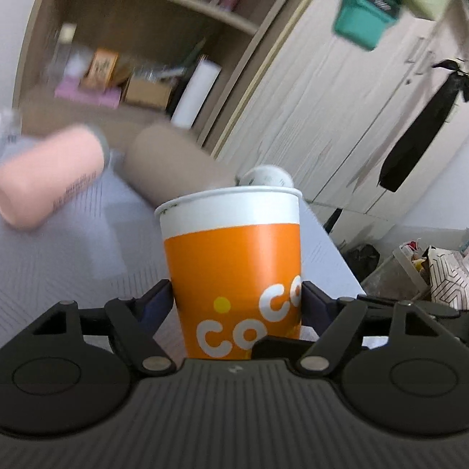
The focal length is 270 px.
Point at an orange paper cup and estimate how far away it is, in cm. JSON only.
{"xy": [234, 274], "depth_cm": 11.4}
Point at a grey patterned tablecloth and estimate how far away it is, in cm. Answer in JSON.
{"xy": [32, 260], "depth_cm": 16.4}
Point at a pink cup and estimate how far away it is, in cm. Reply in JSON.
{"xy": [47, 177], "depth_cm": 16.7}
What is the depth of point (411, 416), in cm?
3.5
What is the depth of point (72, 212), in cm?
21.6
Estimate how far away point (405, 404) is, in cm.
3.8
